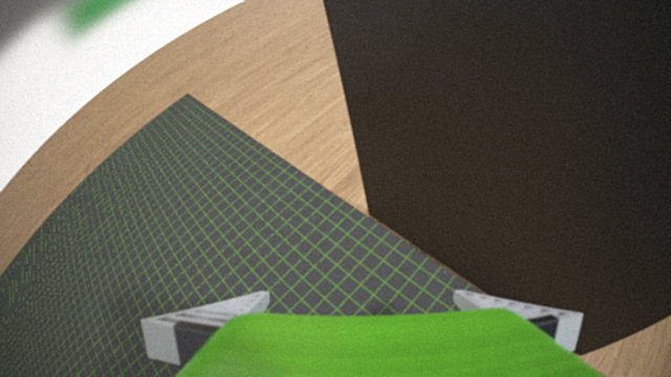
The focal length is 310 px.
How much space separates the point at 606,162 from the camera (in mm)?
326

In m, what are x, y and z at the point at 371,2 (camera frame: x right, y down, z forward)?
(0.064, -0.328, 0.469)

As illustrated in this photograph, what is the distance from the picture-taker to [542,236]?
0.527 m

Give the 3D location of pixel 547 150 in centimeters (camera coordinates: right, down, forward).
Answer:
(34.0, -6.1, 40.6)

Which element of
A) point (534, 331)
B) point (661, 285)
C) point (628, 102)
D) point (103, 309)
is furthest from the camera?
point (661, 285)

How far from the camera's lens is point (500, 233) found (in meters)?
0.630

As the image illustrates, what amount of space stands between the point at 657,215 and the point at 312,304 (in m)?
0.519

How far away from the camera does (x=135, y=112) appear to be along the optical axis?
2233 millimetres

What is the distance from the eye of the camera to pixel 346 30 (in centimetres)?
56.7

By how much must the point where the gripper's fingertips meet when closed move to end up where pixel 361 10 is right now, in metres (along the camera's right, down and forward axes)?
(0.034, -0.384, 0.356)

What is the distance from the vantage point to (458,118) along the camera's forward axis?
518 mm

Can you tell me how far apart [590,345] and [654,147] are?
0.666 meters

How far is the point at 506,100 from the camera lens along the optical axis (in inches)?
16.20

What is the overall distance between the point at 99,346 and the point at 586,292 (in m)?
0.845

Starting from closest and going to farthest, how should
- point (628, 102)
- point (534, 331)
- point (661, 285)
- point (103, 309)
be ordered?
point (534, 331) < point (103, 309) < point (628, 102) < point (661, 285)

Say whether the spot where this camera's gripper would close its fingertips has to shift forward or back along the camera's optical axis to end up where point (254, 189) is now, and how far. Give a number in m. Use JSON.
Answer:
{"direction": "forward", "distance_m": 0.131}

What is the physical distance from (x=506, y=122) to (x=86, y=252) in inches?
24.54

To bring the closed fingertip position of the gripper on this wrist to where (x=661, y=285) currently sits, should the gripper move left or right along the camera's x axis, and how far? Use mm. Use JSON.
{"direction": "right", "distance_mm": 593}

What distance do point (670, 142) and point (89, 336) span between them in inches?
27.47

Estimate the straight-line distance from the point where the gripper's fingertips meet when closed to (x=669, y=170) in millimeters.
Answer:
459

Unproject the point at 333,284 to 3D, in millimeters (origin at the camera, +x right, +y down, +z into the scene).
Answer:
(-1, 66, 204)

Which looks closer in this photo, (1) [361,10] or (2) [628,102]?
(2) [628,102]

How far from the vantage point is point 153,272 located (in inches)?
9.32

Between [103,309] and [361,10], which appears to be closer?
[103,309]

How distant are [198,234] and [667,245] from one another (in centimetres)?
66.9

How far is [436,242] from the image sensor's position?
89.2cm

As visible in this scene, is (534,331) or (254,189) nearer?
(534,331)
